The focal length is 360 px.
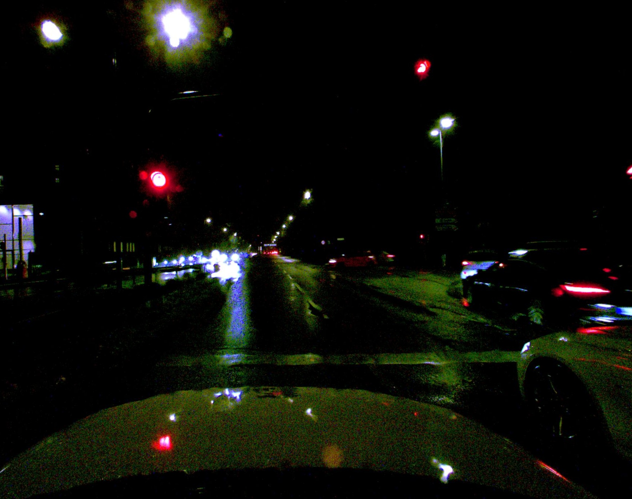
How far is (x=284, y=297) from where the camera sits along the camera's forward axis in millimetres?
12228

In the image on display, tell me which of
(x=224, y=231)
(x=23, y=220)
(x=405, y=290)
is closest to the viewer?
(x=405, y=290)

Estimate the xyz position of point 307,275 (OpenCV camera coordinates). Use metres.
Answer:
(-0.60, 1.55, 21.67)

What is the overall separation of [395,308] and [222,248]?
33667mm

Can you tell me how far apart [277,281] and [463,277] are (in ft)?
27.4

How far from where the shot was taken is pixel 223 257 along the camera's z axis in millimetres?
48759

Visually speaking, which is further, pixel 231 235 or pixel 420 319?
pixel 231 235

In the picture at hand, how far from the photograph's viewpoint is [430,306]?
33.5 feet

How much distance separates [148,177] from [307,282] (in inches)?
416

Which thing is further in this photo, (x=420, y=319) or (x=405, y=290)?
(x=405, y=290)

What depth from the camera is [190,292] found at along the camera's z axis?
37.2 ft

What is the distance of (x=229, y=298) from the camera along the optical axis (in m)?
11.5

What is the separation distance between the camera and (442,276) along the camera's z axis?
2026cm

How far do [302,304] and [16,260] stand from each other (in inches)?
1375

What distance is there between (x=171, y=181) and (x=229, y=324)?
151 inches

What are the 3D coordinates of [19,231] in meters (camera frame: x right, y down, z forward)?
(-23.54, -1.44, 25.29)

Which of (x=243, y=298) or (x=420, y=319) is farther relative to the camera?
(x=243, y=298)

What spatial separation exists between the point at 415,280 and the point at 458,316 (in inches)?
378

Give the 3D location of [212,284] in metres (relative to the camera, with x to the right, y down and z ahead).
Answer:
(-4.28, 1.44, 14.27)

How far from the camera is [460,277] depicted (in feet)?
53.9

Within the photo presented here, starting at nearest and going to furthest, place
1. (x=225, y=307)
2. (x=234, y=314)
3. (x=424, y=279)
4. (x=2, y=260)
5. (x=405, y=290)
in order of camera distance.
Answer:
(x=234, y=314)
(x=225, y=307)
(x=405, y=290)
(x=424, y=279)
(x=2, y=260)

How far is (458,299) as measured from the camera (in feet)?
37.2

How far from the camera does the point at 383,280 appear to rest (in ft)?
60.5
